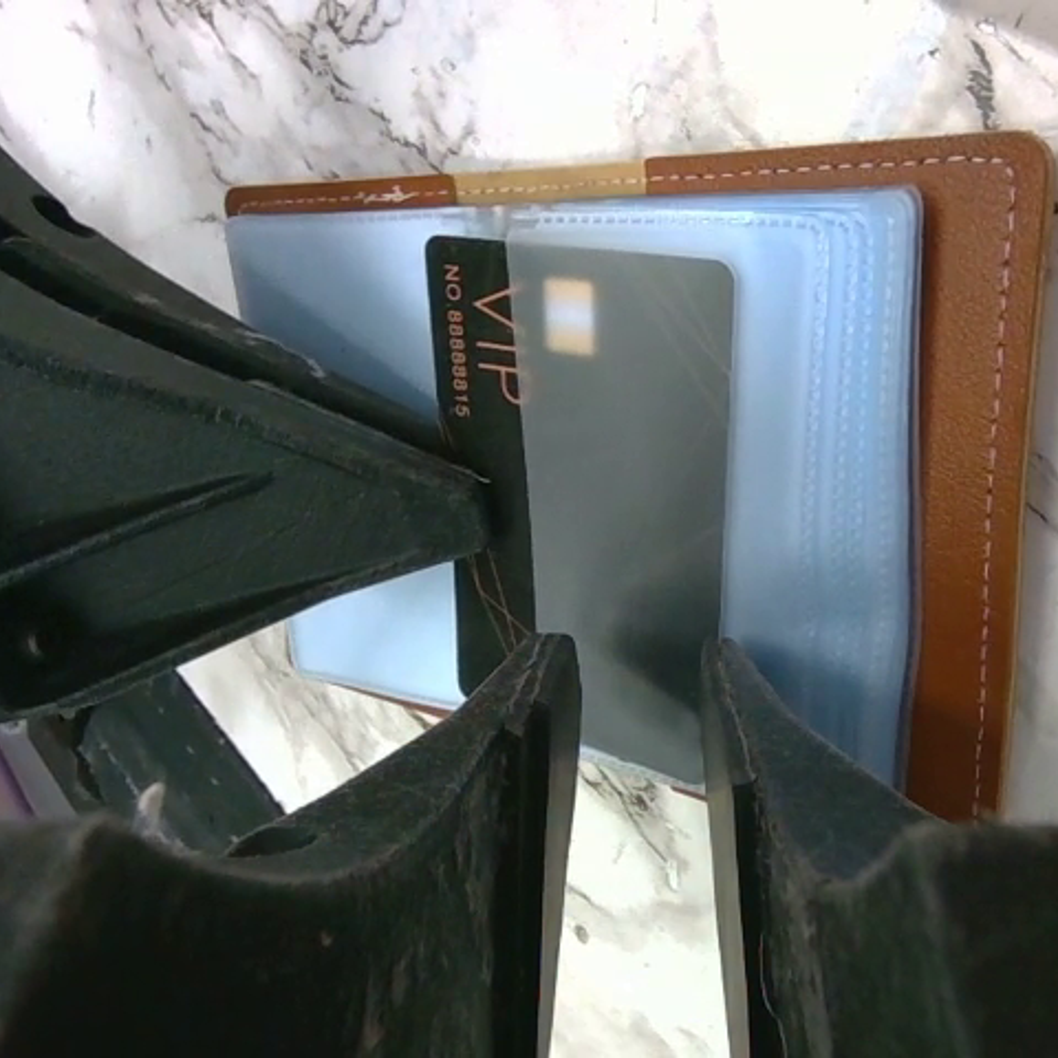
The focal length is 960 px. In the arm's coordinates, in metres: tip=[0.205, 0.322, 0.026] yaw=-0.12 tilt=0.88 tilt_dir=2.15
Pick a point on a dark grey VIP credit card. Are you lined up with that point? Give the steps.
Dark grey VIP credit card: pixel (585, 331)
Spot straight below the gripper: (658, 646)
Gap right in the picture ≈ -0.009 m
Gap up in the picture ≈ 0.049 m
Picture right, in the arm's axes = (cos(yaw), sin(yaw)) = (cos(-0.12), sin(-0.12)) = (0.993, -0.120)
Picture up, in the arm's axes = (-sin(yaw), cos(yaw)) = (0.120, 0.993)
Move = gap right × picture right + gap up × picture up = -0.009 × (0.993, -0.120) + 0.049 × (0.120, 0.993) = (-0.003, 0.050) m
Target = tip + move = (0.205, 0.322) + (-0.003, 0.050) = (0.202, 0.372) m
Distance to move = √((-0.003)² + 0.050²) = 0.050 m
Lined up (within 0.02 m)? 0.050 ≥ 0.02, so no
